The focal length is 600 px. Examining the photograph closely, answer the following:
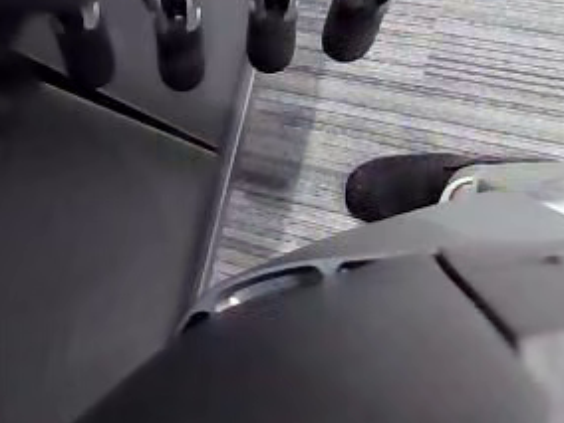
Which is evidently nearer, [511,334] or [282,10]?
[511,334]

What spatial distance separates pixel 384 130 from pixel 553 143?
15.7 cm

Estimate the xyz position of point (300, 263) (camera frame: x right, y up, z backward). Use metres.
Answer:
(0.006, -0.017, -0.207)

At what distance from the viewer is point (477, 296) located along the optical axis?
11.0cm

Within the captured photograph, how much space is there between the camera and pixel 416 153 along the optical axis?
621mm

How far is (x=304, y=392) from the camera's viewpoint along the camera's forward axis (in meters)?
0.105

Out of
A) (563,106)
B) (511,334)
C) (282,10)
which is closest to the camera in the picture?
(511,334)

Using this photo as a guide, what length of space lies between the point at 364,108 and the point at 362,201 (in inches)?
5.01

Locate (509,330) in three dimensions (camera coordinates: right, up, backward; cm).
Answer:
(3.5, -1.8, -10.0)

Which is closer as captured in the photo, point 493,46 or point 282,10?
point 282,10

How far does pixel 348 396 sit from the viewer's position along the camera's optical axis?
0.105m

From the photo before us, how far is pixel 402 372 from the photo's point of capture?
108mm

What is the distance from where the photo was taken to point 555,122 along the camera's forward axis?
0.613 metres

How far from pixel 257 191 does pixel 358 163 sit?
0.112 meters

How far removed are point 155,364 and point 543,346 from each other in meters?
0.063

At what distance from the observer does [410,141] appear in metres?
0.632

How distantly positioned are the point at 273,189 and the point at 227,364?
555mm

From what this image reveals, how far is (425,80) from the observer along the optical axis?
0.631 metres

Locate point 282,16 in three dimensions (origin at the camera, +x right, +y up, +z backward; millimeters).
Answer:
(0, 61, -187)

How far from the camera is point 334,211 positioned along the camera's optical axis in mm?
644

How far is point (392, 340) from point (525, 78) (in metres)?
0.569

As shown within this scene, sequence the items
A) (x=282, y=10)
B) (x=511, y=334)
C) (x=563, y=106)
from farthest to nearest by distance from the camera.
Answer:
(x=563, y=106), (x=282, y=10), (x=511, y=334)

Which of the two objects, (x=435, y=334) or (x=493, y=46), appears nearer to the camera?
(x=435, y=334)
